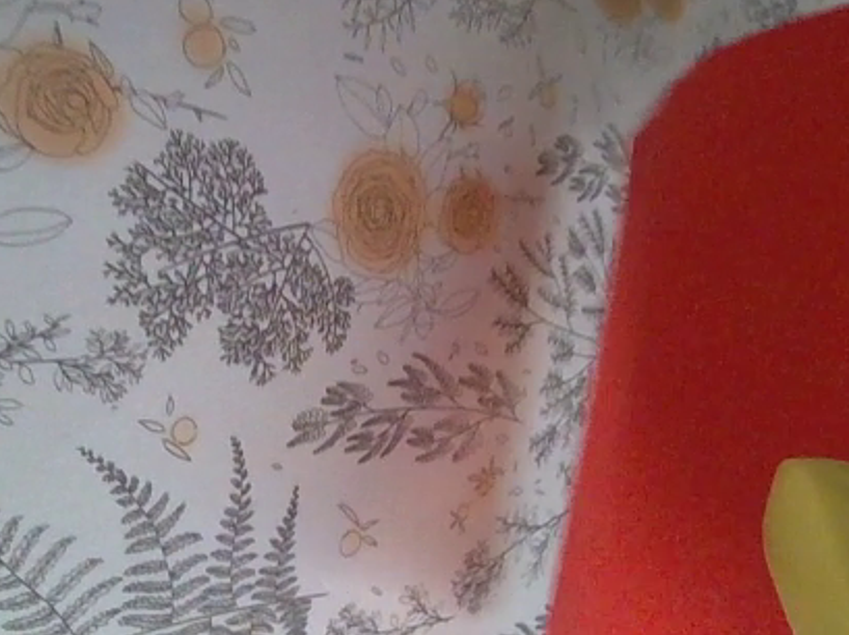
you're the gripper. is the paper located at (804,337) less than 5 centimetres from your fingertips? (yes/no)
No

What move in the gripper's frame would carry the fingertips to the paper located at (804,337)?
Right by 9.3 centimetres, down by 2.6 centimetres, forward by 7.3 centimetres

